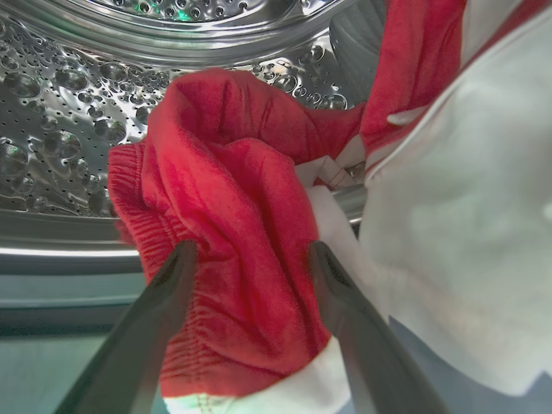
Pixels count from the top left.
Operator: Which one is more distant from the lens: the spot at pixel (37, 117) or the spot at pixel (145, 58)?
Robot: the spot at pixel (145, 58)
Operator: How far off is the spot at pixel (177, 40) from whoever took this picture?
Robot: 11.6 inches, roughly.
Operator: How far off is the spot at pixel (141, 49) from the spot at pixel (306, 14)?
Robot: They're about 6.8 inches apart.
